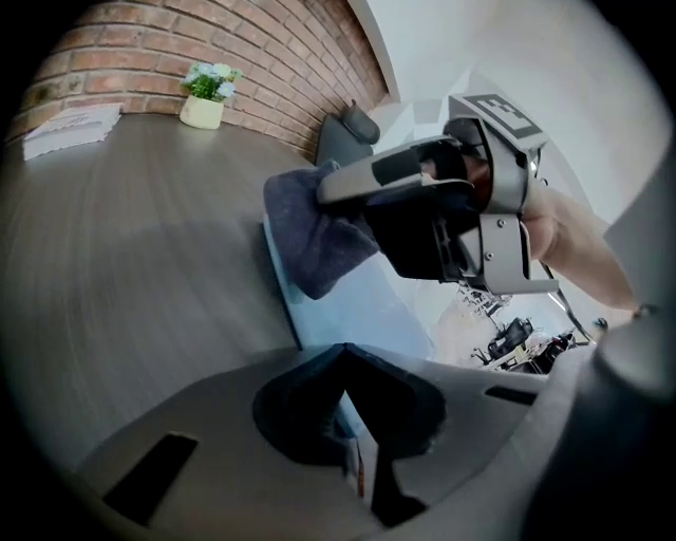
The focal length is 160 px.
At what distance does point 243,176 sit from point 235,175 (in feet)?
0.049

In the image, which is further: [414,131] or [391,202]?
[414,131]

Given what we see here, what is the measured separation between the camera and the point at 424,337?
0.164m

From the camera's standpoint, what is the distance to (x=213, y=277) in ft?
0.325

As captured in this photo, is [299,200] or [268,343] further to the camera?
[299,200]

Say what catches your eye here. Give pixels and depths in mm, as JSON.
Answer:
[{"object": "light blue notebook", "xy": [359, 306], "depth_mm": 147}, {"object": "bunched dark blue cloth", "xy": [317, 238], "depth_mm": 120}]

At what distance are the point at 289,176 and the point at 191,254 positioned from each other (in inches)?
4.04

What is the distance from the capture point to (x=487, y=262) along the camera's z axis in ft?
0.296

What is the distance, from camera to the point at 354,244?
0.115 m

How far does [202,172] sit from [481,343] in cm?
419.2

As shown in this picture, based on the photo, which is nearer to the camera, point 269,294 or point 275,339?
point 275,339

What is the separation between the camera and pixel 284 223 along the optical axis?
0.120 m

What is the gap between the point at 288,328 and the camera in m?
0.111

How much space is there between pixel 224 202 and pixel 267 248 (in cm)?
8.4

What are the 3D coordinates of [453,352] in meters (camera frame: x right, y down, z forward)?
(1.602, 1.194, 1.813)

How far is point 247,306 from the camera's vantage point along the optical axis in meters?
0.102

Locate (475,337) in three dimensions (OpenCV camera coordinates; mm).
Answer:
(2732, 1406, 2482)

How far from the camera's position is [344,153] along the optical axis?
0.836 meters
